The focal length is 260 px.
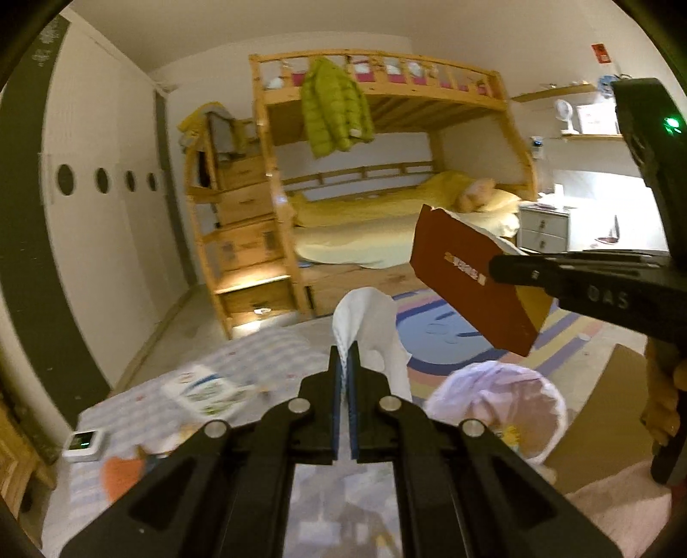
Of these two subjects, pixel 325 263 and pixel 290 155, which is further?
pixel 290 155

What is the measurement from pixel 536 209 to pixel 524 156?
58.0 cm

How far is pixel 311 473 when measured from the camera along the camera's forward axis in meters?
0.189

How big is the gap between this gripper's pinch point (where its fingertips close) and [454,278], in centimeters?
12.4

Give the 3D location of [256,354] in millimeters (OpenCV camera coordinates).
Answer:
(-136, 101, 394)

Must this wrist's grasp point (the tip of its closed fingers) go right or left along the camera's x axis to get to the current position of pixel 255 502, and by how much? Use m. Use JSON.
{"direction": "left", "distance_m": 0.019}

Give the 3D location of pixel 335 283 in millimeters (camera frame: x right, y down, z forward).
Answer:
(-35, -38, 1355)

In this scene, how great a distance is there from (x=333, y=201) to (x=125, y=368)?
2.212 metres

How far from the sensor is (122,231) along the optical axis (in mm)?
1205

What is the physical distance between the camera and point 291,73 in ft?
3.653

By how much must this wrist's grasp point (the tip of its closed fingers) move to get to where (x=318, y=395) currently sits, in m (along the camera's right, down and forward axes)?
(-0.008, 0.000, -0.047)

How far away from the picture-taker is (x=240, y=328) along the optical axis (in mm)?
1433

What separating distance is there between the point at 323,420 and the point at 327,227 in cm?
182.5

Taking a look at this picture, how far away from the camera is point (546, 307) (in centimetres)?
12.7

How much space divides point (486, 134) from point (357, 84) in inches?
57.83

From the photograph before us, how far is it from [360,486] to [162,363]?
56.56 inches

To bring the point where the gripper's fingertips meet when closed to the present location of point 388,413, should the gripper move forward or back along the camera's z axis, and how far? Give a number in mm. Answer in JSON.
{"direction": "back", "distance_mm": 60}

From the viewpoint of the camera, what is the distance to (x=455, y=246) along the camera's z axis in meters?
0.194

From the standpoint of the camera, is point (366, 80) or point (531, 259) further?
point (366, 80)

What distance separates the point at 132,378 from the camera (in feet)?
3.437

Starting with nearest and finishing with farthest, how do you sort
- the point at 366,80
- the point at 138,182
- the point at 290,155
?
the point at 366,80, the point at 138,182, the point at 290,155

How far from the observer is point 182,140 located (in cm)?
171.6

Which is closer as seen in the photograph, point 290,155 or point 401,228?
point 401,228

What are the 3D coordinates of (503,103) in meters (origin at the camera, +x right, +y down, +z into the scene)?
(1.307, -1.521, 1.438)

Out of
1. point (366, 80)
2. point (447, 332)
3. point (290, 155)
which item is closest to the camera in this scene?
point (447, 332)

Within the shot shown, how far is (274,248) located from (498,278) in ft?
5.077

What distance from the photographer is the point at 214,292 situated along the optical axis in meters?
1.244
